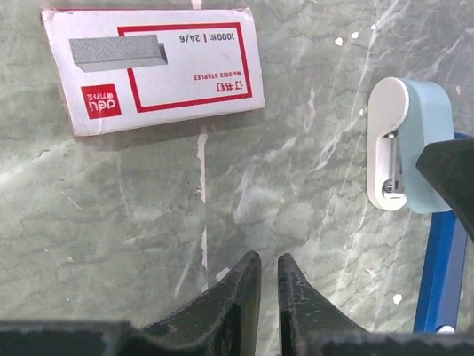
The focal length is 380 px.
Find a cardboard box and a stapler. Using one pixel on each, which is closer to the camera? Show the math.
Cardboard box: pixel (158, 67), depth ≈ 12.8 cm
Stapler: pixel (408, 104), depth ≈ 17.5 cm
Comparison: 12.8 < 17.5
Closer to the camera: cardboard box
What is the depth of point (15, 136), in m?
0.123
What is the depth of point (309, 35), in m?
0.174
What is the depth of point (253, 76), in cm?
14.5
